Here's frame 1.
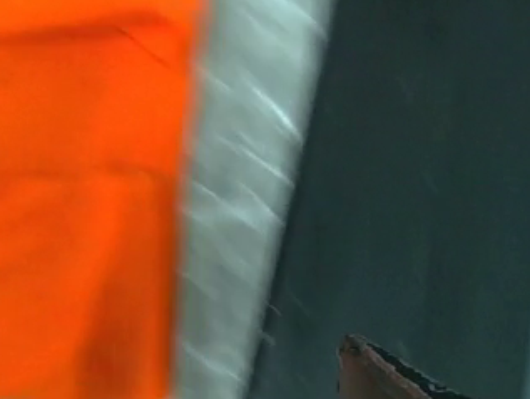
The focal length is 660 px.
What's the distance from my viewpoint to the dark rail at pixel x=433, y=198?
about 30.3cm

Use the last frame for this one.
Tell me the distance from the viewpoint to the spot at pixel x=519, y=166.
about 31.5cm

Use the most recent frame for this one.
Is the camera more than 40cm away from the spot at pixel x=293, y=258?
no

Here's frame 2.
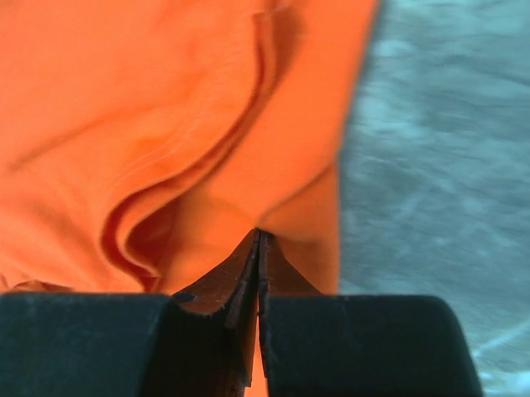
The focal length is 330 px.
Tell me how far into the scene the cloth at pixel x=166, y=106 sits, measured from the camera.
about 13.7cm

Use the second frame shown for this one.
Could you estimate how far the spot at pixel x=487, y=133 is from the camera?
about 11.3cm

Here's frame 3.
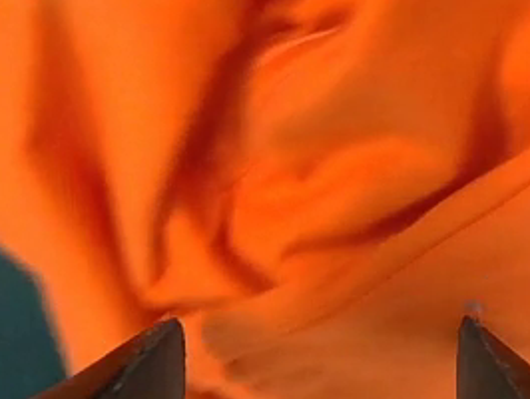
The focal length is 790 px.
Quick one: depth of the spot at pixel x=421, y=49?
about 11.9cm

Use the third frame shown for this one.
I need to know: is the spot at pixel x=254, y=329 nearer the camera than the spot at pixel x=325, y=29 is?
no

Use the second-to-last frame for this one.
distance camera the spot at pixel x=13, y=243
about 18.0cm

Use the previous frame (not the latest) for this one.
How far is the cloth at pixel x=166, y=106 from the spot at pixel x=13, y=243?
about 12.2cm

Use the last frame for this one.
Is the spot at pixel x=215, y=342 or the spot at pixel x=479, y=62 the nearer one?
the spot at pixel x=479, y=62

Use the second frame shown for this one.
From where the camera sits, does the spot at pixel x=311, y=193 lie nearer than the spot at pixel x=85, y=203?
yes

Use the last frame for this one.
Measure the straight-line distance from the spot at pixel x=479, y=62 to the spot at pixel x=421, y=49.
about 1.7cm

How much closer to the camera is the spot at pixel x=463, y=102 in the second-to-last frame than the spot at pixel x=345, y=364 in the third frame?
4.4cm

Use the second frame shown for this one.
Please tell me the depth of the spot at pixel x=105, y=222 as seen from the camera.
about 15.3cm

